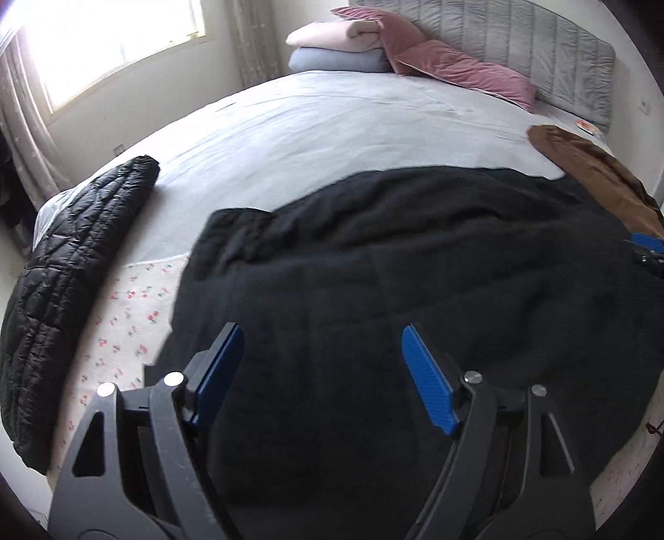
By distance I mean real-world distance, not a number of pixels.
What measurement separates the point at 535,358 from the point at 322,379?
0.154 meters

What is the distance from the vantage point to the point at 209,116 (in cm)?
70.6

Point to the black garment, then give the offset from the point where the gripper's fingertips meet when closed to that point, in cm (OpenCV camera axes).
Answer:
(394,270), offset (5.4, -3.0, 6.0)

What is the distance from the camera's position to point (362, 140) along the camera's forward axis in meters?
0.418

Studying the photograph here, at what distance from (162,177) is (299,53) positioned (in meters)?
1.331

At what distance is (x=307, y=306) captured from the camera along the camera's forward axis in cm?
17.9

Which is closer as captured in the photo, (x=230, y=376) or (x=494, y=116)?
(x=230, y=376)

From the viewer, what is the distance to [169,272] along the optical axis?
9.48 inches

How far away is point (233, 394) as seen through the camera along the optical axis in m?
0.138

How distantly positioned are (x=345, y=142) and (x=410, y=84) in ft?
2.269

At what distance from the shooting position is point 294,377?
14.5cm

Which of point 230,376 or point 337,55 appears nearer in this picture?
point 230,376

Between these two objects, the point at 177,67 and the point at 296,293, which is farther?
the point at 177,67

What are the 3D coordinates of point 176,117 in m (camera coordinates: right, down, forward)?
(-1.117, -1.112, 1.463)

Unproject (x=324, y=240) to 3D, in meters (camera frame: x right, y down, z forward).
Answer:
(0.000, -0.021, 0.223)

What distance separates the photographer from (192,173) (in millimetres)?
411

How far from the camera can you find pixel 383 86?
2.475 ft

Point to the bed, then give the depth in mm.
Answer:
(311, 124), 497 mm

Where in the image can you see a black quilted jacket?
(67, 266)

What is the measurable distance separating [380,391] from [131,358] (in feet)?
0.696
